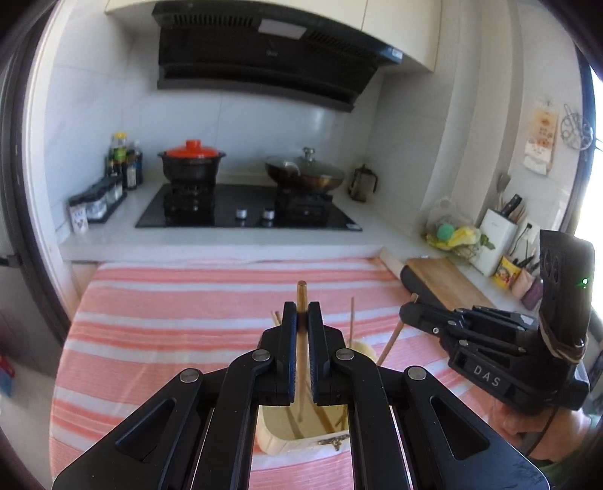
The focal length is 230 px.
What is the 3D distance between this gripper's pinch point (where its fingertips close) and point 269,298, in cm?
40.2

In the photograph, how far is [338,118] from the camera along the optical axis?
1.035m

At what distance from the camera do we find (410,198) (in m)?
0.900

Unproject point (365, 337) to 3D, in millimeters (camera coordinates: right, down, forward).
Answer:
(141, 189, 461)

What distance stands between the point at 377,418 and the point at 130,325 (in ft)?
1.568

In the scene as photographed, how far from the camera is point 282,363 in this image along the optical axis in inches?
2.89

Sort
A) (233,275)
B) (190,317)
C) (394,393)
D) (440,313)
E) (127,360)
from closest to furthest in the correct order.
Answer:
(394,393) < (440,313) < (127,360) < (190,317) < (233,275)

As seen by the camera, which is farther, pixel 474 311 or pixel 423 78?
pixel 423 78

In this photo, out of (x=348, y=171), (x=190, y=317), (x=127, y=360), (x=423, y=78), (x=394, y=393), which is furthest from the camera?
(x=348, y=171)

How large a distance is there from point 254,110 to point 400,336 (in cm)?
102.8

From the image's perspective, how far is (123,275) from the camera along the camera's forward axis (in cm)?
45.3

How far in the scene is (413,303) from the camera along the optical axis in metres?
0.165

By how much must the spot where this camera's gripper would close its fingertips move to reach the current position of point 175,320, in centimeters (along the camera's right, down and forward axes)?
(-24.5, 10.5, 26.9)

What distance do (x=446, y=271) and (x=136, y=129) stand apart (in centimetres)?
134.4

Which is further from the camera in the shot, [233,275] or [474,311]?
[233,275]

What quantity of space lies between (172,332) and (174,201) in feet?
1.580

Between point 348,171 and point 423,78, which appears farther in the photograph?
point 348,171

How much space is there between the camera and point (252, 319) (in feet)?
1.494

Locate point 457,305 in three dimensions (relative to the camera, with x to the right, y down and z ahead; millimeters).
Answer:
(414, 147, 494)

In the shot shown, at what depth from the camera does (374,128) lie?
3.538 feet

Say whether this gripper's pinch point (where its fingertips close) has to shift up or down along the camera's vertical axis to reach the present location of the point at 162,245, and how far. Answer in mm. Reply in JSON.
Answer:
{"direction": "up", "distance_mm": 45}

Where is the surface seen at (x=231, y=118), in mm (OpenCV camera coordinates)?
(-304, -586, 891)

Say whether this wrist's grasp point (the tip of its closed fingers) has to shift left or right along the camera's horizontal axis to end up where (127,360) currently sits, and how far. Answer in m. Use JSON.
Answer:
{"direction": "left", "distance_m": 0.298}

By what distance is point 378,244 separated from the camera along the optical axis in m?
0.757

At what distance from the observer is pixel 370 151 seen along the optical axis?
3.691 feet

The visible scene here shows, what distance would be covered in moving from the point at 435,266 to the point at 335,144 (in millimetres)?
787

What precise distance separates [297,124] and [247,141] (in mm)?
253
